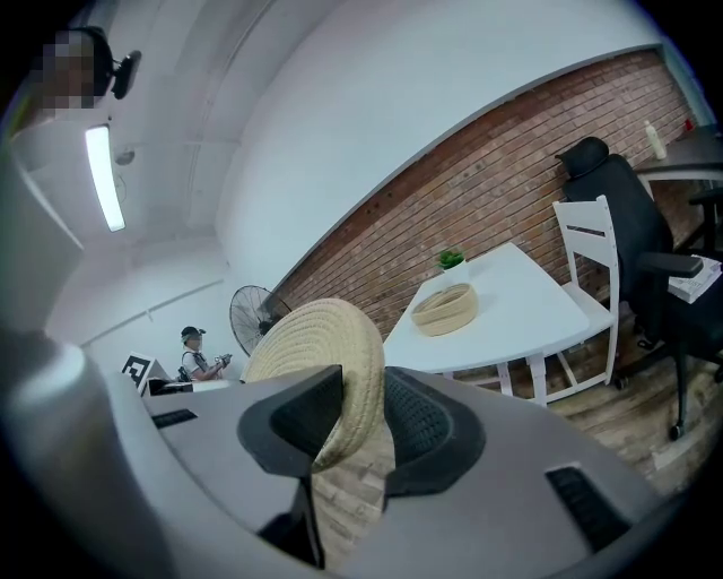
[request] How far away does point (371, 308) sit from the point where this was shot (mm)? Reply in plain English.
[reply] Approximately 1486 mm.
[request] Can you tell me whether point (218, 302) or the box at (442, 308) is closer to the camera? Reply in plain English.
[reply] The box at (442, 308) is closest.
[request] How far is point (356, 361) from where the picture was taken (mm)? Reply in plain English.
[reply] Looks like 112 mm.
